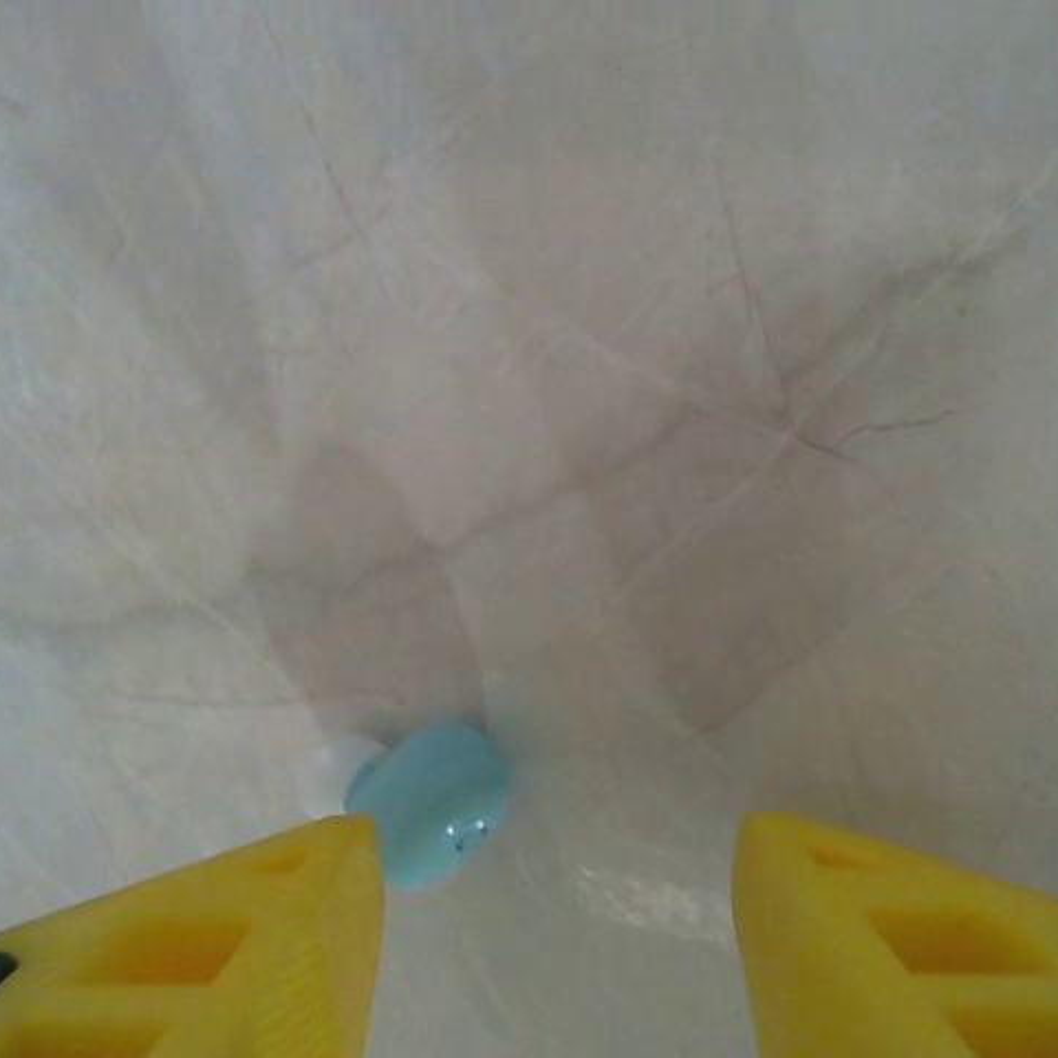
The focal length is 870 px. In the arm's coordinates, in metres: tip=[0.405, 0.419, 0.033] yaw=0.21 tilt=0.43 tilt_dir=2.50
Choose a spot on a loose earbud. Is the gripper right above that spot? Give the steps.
Loose earbud: pixel (426, 805)
Going straight down, the gripper lands at: (586, 803)
Error right in the picture ≈ -0.016 m
Error up in the picture ≈ 0.003 m
Picture right, in the arm's axes = (cos(yaw), sin(yaw)) = (cos(0.21), sin(0.21)) = (0.978, 0.208)
Picture up, in the arm's axes = (-sin(yaw), cos(yaw)) = (-0.208, 0.978)
Move = error right × picture right + error up × picture up = -0.016 × (0.978, 0.208) + 0.003 × (-0.208, 0.978) = (-0.016, 0.000) m
New position = tip + move = (0.405, 0.419) + (-0.016, 0.000) = (0.389, 0.419) m
Length of the move = √((-0.016)² + 0.000²) = 0.016 m
Lined up (within 0.02 m)? 0.016 < 0.02, so yes
